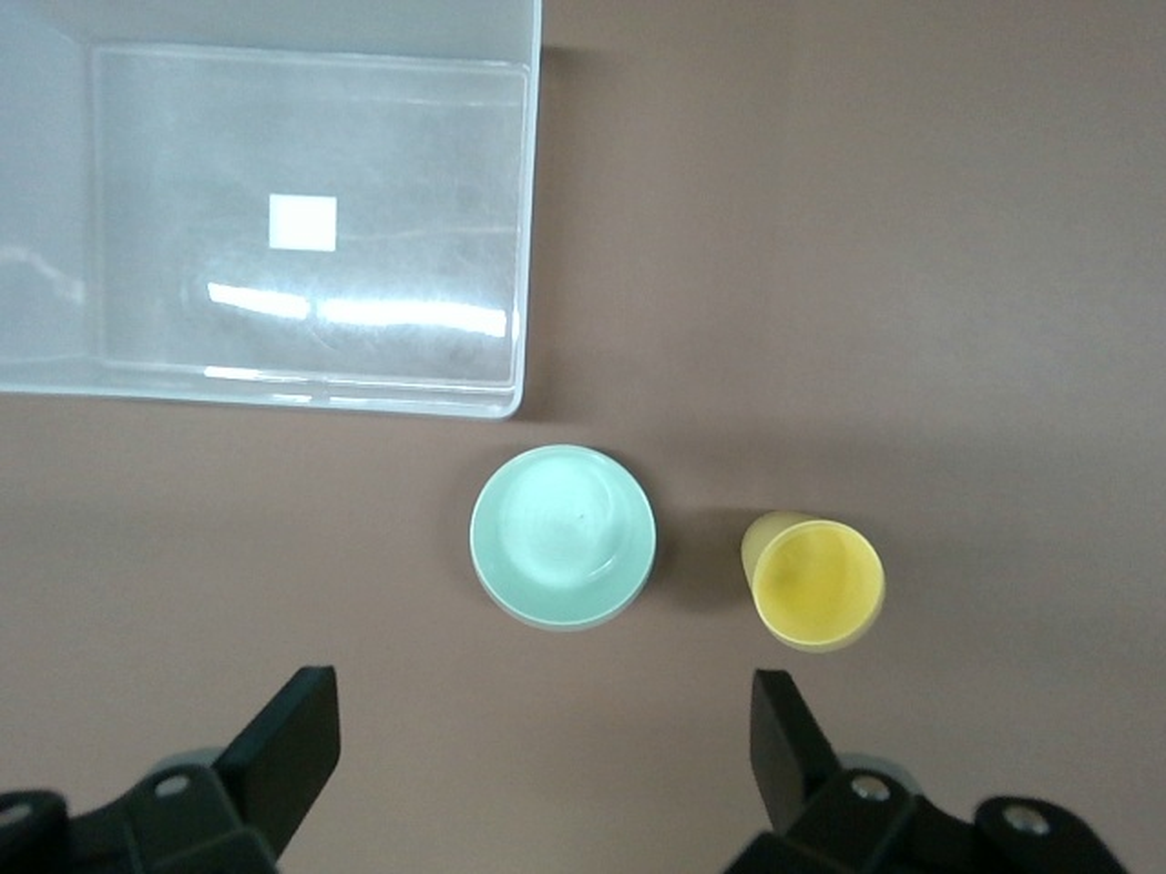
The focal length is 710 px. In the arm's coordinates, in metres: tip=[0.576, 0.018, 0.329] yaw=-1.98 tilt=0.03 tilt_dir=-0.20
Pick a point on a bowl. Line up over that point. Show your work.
Bowl: pixel (563, 534)
Spot straight below the gripper: (577, 505)
Error right in the picture ~ -0.011 m
Error up in the picture ~ -0.021 m
Picture right, in the arm's axes = (cos(yaw), sin(yaw)) = (cos(-1.98), sin(-1.98)) = (-0.398, -0.917)
Picture up, in the arm's axes = (-sin(yaw), cos(yaw)) = (0.917, -0.398)
Move = error right * picture right + error up * picture up = -0.011 * (-0.398, -0.917) + (-0.021) * (0.917, -0.398) = (-0.015, 0.018) m
Goal = tip + move = (0.576, 0.018) + (-0.015, 0.018) = (0.561, 0.036) m
Length of the move = sqrt((-0.015)**2 + 0.018**2) = 0.023 m
Already lined up (within 0.02 m)? 0.023 >= 0.02, so no
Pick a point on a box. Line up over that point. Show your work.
Box: pixel (421, 201)
Spot straight below the gripper: (577, 505)
Error right in the picture ~ -0.101 m
Error up in the picture ~ 0.209 m
Picture right, in the arm's axes = (cos(yaw), sin(yaw)) = (cos(-1.98), sin(-1.98)) = (-0.398, -0.917)
Picture up, in the arm's axes = (-sin(yaw), cos(yaw)) = (0.917, -0.398)
Move = error right * picture right + error up * picture up = -0.101 * (-0.398, -0.917) + 0.209 * (0.917, -0.398) = (0.232, 0.009) m
Goal = tip + move = (0.576, 0.018) + (0.232, 0.009) = (0.808, 0.027) m
Length of the move = sqrt(0.232**2 + 0.009**2) = 0.232 m
Already lined up (within 0.02 m)? 0.232 >= 0.02, so no
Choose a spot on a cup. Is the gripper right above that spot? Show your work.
Cup: pixel (815, 583)
Spot straight below the gripper: (577, 505)
Error right in the picture ~ 0.161 m
Error up in the picture ~ -0.054 m
Picture right, in the arm's axes = (cos(yaw), sin(yaw)) = (cos(-1.98), sin(-1.98)) = (-0.398, -0.917)
Picture up, in the arm's axes = (-sin(yaw), cos(yaw)) = (0.917, -0.398)
Move = error right * picture right + error up * picture up = 0.161 * (-0.398, -0.917) + (-0.054) * (0.917, -0.398) = (-0.114, -0.126) m
Goal = tip + move = (0.576, 0.018) + (-0.114, -0.126) = (0.462, -0.108) m
Length of the move = sqrt((-0.114)**2 + (-0.126)**2) = 0.170 m
Lined up (within 0.02 m)? 0.170 >= 0.02, so no
